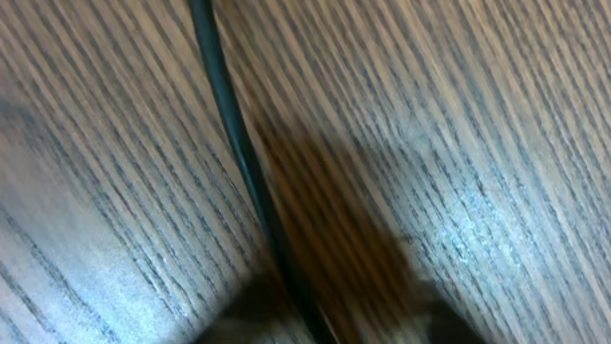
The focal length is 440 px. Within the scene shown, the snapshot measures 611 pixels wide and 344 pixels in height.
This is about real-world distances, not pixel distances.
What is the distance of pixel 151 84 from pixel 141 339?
5.7 cm

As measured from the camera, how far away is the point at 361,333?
0.103 metres

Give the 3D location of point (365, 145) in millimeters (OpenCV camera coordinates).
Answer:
(13, -6, 95)

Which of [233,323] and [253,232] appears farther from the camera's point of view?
[253,232]

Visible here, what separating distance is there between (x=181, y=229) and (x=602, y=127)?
98mm

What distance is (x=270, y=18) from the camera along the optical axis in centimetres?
9.1

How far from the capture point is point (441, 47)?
0.091m

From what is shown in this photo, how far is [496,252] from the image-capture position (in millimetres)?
99

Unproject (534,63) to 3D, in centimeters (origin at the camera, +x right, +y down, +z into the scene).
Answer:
(5.1, -2.4, 9.1)

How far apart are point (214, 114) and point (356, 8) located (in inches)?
1.48

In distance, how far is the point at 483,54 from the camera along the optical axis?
91 mm

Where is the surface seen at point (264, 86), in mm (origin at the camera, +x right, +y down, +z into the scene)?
(-9, -18, 93)

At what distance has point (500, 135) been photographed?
94mm

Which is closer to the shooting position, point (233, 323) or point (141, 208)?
point (233, 323)

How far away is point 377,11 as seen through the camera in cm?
9.0

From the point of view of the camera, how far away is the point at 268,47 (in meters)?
0.092

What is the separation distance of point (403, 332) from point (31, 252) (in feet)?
0.276

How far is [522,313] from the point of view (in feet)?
0.334

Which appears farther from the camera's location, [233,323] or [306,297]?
[306,297]
